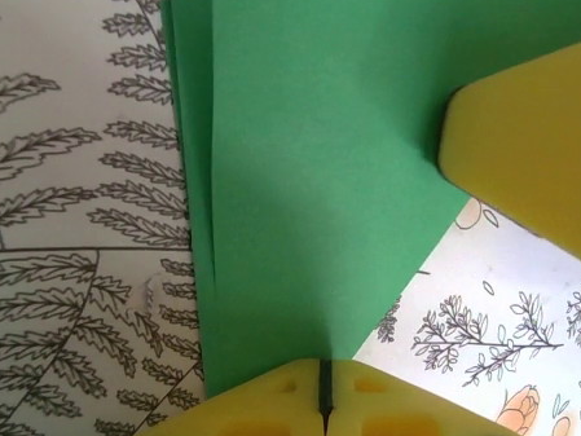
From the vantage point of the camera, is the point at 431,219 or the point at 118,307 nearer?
the point at 118,307

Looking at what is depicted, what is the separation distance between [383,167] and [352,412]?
0.04m

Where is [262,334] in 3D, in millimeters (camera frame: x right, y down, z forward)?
(-5, 20, 87)

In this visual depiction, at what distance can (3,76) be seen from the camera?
0.06m

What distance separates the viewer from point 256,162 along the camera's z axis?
7.9cm

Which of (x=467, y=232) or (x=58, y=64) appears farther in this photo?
(x=467, y=232)

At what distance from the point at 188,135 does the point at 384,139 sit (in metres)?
0.04

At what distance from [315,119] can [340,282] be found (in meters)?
0.03

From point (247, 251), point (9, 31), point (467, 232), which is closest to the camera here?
point (9, 31)

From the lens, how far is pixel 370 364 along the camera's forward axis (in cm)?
10.3

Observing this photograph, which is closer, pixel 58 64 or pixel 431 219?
pixel 58 64

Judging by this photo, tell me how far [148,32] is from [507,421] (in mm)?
128

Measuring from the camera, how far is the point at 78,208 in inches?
2.73

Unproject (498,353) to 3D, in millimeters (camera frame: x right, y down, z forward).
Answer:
(52, 34, 125)

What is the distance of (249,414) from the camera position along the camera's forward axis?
0.235 ft

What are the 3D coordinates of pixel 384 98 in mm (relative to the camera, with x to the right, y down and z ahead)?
(16, -21, 86)

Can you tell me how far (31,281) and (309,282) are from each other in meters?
0.04

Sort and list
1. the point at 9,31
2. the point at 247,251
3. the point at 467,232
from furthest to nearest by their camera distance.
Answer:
the point at 467,232, the point at 247,251, the point at 9,31

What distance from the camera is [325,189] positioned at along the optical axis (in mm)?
85

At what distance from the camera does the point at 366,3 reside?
0.267 ft

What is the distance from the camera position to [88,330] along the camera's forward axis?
0.241 feet

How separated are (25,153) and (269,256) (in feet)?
0.13

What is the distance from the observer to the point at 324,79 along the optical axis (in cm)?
8.0
